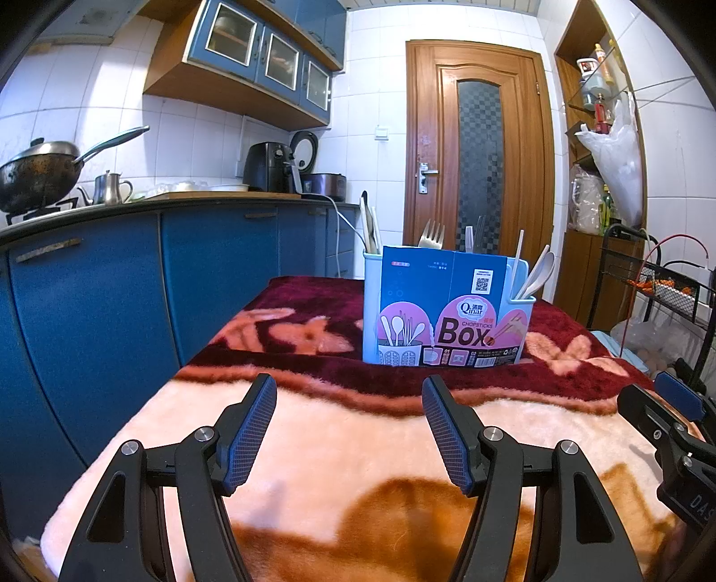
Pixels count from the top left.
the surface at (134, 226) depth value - 17.0 inches
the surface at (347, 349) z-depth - 12.3 inches
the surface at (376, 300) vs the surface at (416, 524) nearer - The surface at (416, 524)
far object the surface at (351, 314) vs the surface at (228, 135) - The surface at (228, 135)
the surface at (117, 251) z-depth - 15.9 inches
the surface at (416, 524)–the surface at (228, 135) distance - 61.3 inches
